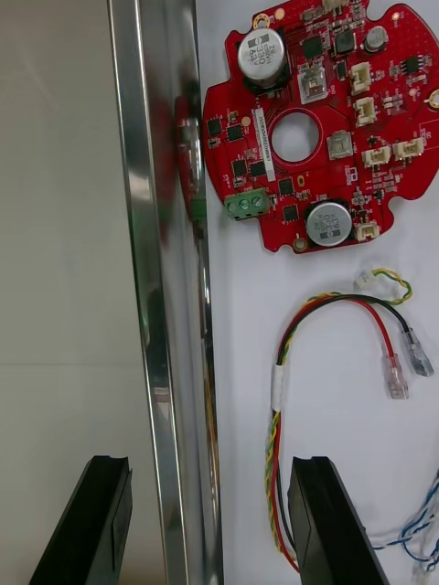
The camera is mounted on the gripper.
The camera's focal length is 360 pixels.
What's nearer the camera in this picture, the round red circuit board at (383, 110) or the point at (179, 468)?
The round red circuit board at (383, 110)
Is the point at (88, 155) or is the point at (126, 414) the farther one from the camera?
The point at (126, 414)
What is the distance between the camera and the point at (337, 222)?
Roughly 129 millimetres
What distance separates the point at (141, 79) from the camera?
Roughly 120 millimetres
